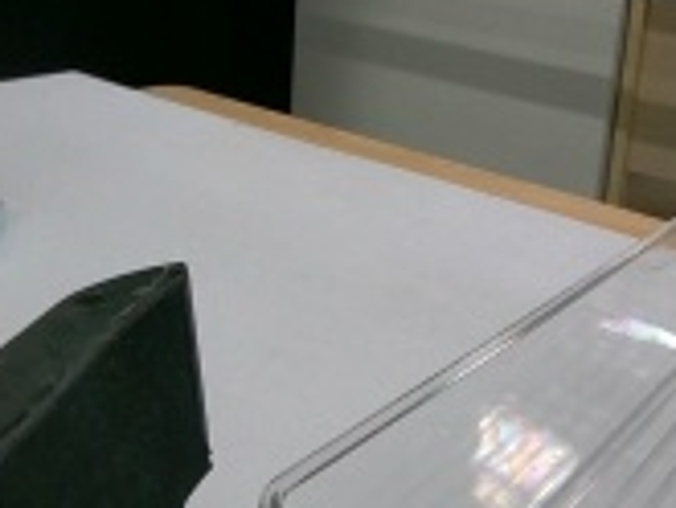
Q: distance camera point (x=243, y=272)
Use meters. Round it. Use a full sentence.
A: Measured from the camera, point (x=243, y=272) is 0.42 metres away.
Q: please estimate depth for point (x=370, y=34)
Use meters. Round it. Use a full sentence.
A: In camera coordinates, point (x=370, y=34) has a depth of 1.86 metres.
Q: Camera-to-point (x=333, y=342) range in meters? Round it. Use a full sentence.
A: The distance from the camera to point (x=333, y=342) is 0.36 metres.
